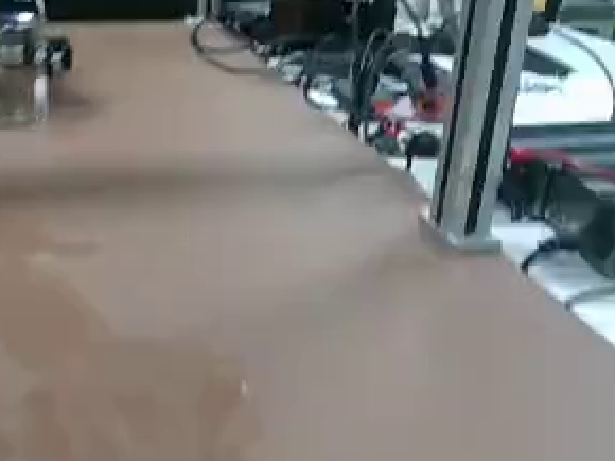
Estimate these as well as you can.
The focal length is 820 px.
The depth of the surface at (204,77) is 127 cm.
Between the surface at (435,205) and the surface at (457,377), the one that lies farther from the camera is the surface at (435,205).
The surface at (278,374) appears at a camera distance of 50 cm.
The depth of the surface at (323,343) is 55 cm.
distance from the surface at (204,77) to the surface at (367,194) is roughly 53 cm
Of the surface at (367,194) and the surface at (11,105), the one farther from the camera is the surface at (11,105).
